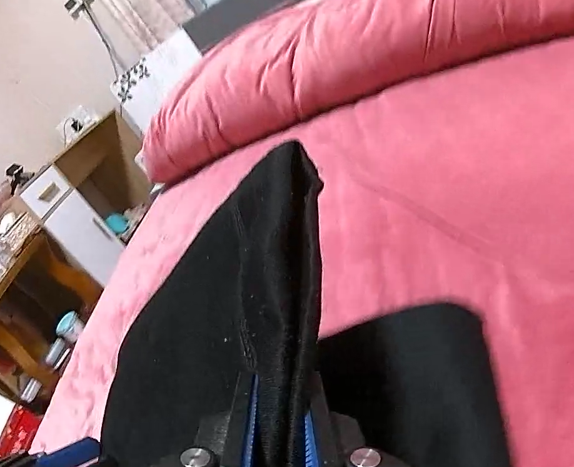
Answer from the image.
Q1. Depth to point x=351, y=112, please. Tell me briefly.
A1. Its depth is about 65.8 cm.

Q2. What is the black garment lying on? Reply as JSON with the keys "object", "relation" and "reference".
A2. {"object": "black garment", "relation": "on", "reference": "pink padded fabric surface"}

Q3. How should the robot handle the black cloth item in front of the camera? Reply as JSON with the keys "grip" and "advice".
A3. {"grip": "gentle but firm pinch on the fabric", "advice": "Lift it slowly and avoid pulling hard, so the cloth does not stretch or slip."}

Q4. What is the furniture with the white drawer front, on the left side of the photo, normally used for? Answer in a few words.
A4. Storing things

